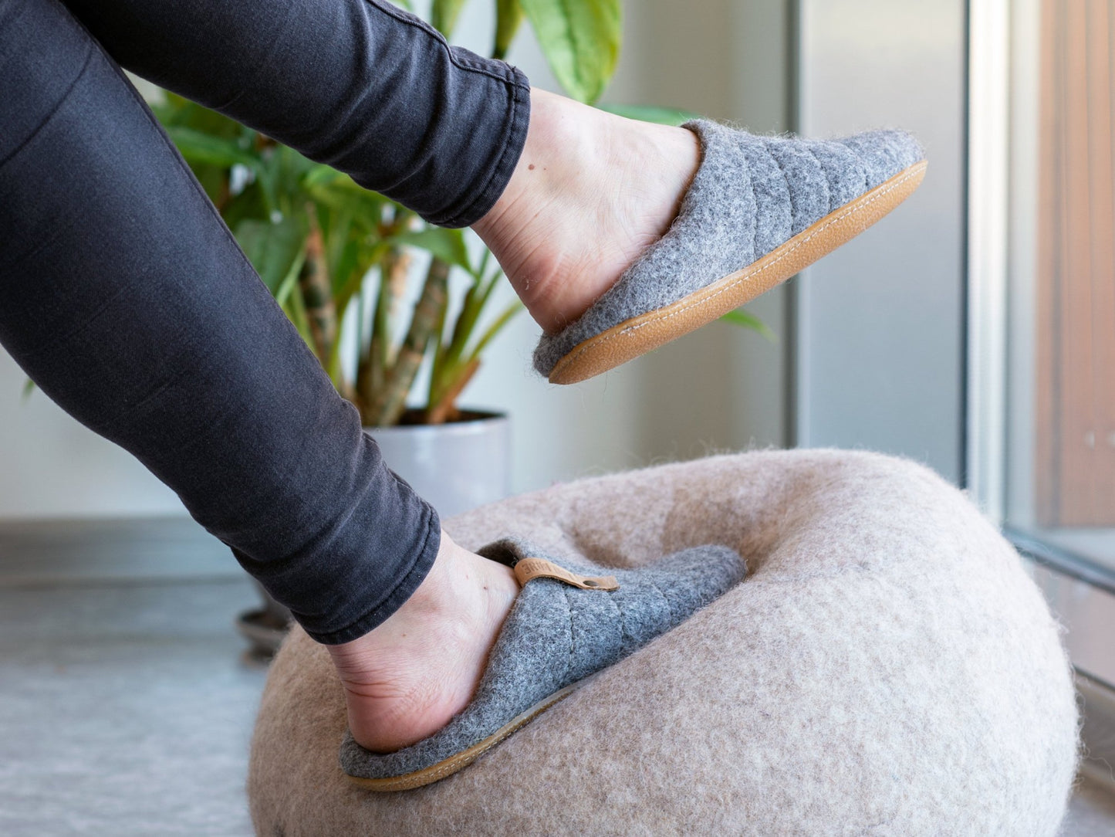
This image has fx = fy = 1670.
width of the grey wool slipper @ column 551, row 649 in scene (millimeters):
94
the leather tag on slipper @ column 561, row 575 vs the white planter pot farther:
white planter pot
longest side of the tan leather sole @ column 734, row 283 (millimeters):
238
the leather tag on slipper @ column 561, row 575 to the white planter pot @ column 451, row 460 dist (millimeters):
765
